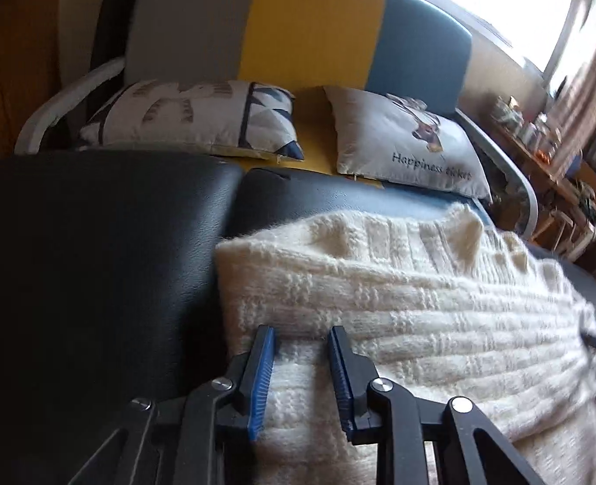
How far does the camera sit from the spot at (475, 299)? Measure in centimetres. Number only.
Answer: 15.8
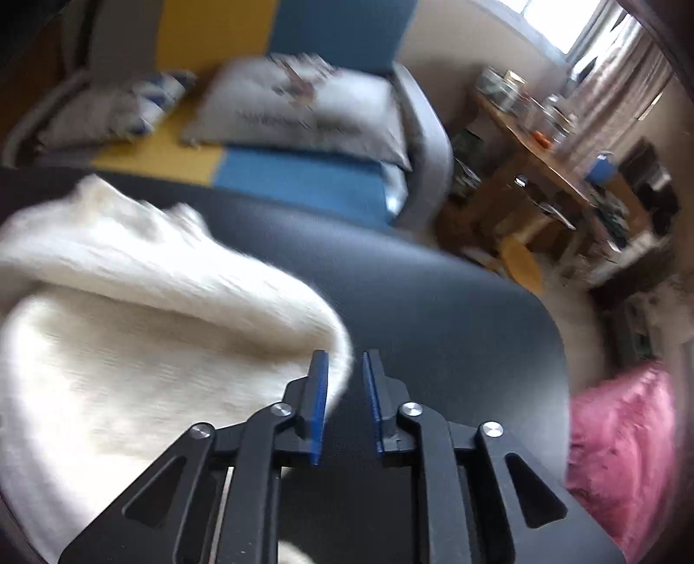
How far does the camera sit from the spot at (423, 279)? Measure in centimetres. Number only.
Answer: 25.2
